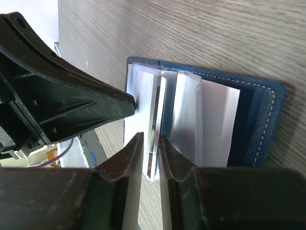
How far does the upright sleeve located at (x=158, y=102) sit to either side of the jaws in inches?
0.2 right
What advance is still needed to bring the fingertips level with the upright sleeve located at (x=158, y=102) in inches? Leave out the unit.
0.7
